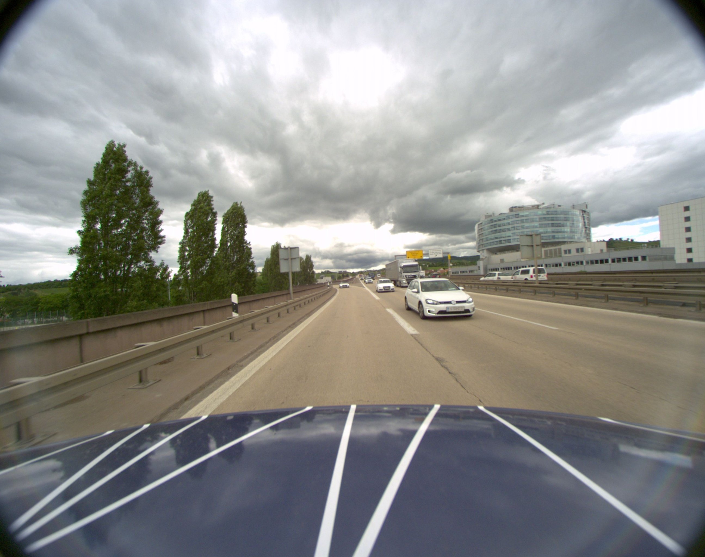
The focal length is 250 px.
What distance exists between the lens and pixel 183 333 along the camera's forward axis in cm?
600

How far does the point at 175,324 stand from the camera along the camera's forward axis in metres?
5.75

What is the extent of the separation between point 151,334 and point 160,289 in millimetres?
15261

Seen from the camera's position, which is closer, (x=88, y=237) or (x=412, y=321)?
(x=412, y=321)

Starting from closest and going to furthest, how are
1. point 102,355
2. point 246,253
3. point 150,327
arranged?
point 102,355, point 150,327, point 246,253

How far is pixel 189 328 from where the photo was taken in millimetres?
6203

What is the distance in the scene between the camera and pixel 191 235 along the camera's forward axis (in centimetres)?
2594

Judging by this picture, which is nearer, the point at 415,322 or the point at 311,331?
the point at 311,331

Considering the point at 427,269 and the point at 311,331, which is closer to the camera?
the point at 311,331

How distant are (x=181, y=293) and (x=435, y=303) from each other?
25154 mm

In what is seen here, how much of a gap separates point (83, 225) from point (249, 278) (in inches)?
811

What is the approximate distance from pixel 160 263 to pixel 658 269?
130 ft

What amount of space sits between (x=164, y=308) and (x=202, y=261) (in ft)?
26.7

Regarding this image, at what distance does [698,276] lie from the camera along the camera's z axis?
1752cm

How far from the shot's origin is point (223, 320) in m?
7.81

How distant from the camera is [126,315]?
15.2 metres

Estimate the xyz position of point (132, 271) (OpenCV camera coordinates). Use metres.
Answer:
(-14.76, -0.63, 16.48)

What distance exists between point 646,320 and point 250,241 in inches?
1572

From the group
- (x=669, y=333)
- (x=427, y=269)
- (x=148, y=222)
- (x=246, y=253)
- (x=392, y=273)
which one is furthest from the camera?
(x=427, y=269)

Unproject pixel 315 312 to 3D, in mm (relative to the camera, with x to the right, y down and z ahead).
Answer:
(-2011, 1665, 13144)

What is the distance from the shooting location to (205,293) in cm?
2493

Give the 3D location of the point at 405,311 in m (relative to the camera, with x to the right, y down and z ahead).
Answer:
(2.38, 1.40, 11.36)

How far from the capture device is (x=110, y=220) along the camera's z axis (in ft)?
51.0
